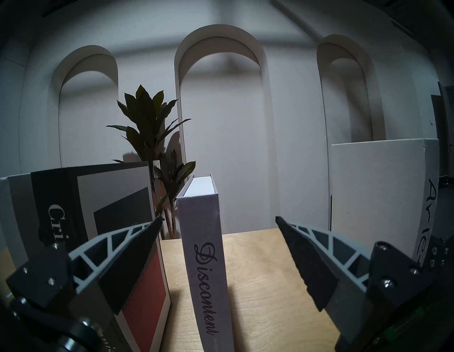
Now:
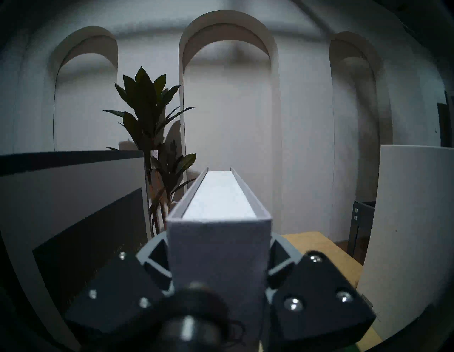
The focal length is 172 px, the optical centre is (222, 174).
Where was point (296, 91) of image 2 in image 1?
[287, 97]
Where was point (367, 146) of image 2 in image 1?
hidden
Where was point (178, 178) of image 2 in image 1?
[179, 185]
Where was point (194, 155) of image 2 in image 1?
[194, 162]
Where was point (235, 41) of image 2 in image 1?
[227, 54]
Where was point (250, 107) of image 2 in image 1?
[244, 115]
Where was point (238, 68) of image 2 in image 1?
[231, 78]
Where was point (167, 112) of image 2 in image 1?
[166, 124]
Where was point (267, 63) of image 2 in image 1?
[258, 72]
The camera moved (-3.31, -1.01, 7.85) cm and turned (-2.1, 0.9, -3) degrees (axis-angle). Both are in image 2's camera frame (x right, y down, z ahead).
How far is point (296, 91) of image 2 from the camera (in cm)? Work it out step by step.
Match in image 1: (287, 97)
Lens distortion: too large to triangulate
Estimated depth ≈ 134.0 cm
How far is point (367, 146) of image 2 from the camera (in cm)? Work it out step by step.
Match in image 1: hidden, so can't triangulate
Estimated depth ≈ 165.1 cm
